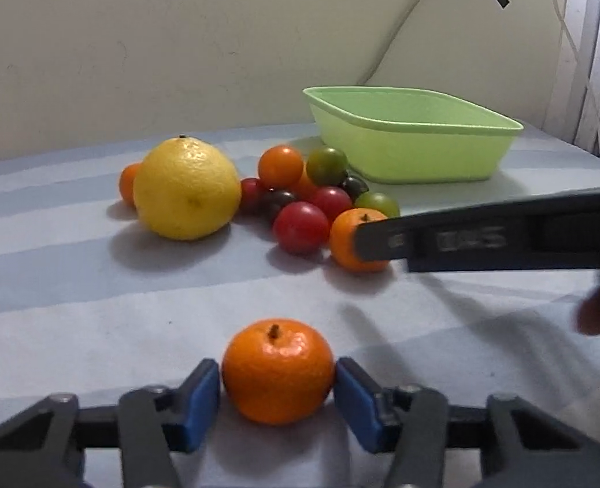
Prompt: In the actual world, the lone mandarin at (x=278, y=372) is how far from the surface at (x=151, y=56) in cm? Number only.
Response: 41.8

Prompt: how far is the large yellow lemon at (x=185, y=187) from the surface at (x=541, y=304) in real life
(in cm) Number only.
Response: 21.4

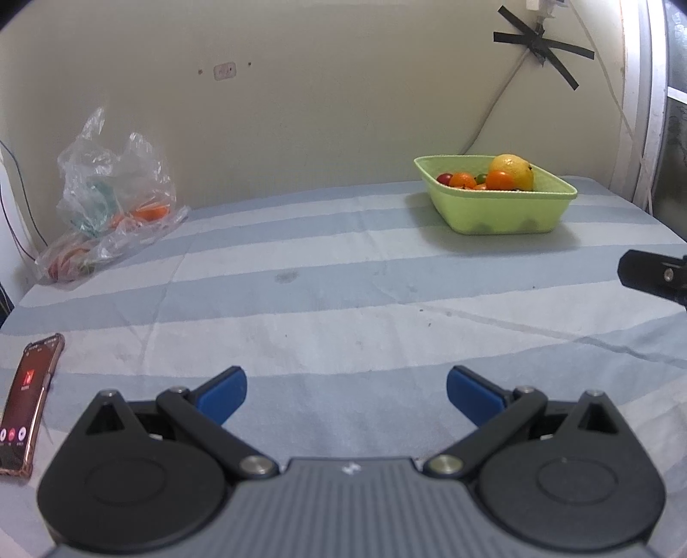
Prompt: In the actual world, the plastic bag at (x=116, y=193) is how far from the surface at (x=603, y=421) in cm? Number only.
Response: 59.5

Prompt: how far is the surface at (x=403, y=126) from the surface at (x=618, y=377) in real life
(in cm) Number only.
Response: 44.7

